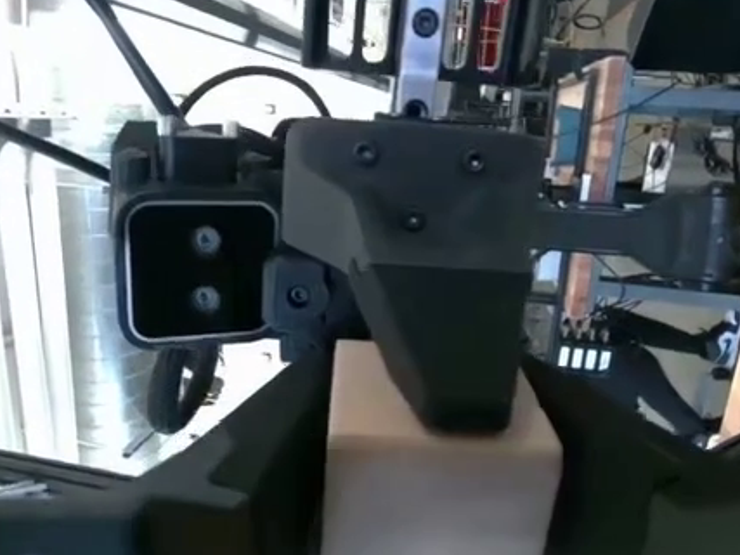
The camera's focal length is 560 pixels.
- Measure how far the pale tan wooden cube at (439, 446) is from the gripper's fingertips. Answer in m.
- Something like 0.035 metres.
